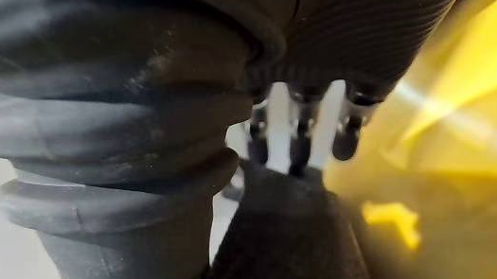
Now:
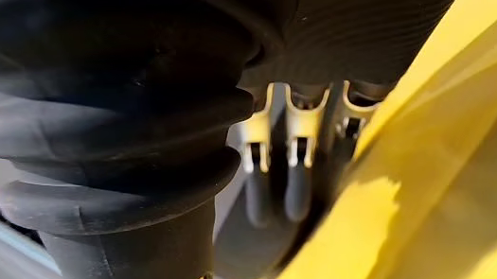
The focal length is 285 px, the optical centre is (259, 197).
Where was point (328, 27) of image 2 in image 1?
on the gripper
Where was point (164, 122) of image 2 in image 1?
on the gripper
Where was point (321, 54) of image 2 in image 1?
on the gripper
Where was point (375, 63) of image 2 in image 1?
on the gripper
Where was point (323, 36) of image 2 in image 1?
on the gripper
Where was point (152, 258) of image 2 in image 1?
on the gripper
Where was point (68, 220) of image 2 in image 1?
on the gripper
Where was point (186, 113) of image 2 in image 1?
on the gripper
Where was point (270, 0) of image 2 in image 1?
on the gripper
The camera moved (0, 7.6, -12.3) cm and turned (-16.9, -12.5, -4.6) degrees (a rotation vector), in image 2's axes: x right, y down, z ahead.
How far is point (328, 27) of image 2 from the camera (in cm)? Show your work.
Match in image 1: it moves with the camera, so can't triangulate
Depth by eye ≈ 6.5 cm
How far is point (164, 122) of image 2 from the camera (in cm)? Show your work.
Match in image 1: it moves with the camera, so can't triangulate
Depth by eye ≈ 4.8 cm
